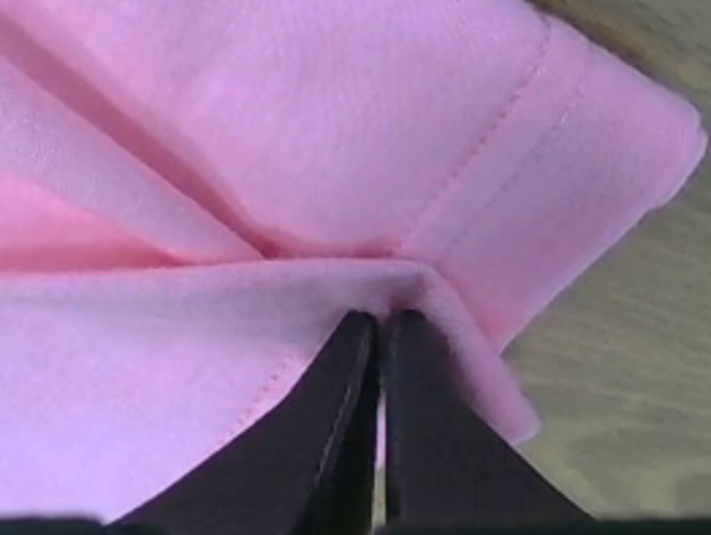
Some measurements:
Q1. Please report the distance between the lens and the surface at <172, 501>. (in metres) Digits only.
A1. 0.087

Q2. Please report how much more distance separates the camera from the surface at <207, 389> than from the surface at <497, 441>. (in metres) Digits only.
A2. 0.059

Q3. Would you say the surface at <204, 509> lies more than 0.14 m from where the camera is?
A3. No.

